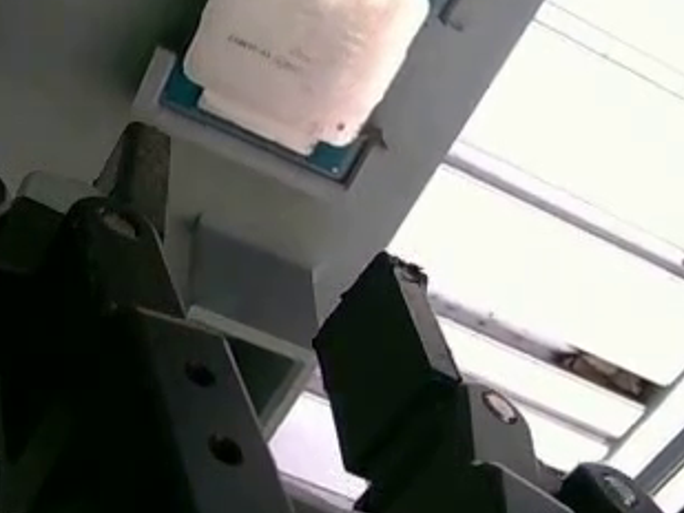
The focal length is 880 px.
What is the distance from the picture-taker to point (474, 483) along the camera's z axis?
0.10 m

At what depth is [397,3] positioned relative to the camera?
187 millimetres

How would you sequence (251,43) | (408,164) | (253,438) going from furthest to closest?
(408,164) → (251,43) → (253,438)

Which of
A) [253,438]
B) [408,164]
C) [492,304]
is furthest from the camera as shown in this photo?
[492,304]

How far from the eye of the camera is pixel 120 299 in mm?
93

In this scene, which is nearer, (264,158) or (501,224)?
(264,158)

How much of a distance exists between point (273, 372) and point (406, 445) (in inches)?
3.34

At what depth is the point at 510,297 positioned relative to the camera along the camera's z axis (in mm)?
252

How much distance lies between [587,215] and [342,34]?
9.1 centimetres

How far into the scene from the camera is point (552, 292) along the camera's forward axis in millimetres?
253

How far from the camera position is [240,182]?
0.716 feet

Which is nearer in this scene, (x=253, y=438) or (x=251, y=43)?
(x=253, y=438)

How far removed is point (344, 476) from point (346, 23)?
0.15m

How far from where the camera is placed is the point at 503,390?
268mm

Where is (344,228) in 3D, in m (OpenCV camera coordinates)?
(0.000, -0.007, 0.228)

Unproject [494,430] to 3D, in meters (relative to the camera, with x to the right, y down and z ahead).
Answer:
(0.020, 0.023, 0.120)

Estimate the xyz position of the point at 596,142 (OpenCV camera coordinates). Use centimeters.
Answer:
(6.2, -2.8, 23.1)

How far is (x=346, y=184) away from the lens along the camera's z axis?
0.21 meters

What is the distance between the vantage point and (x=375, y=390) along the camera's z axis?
139 millimetres

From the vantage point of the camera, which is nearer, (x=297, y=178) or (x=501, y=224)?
(x=297, y=178)

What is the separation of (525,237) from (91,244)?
15.9 centimetres

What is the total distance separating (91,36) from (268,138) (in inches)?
1.85

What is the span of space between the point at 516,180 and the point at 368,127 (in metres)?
0.05
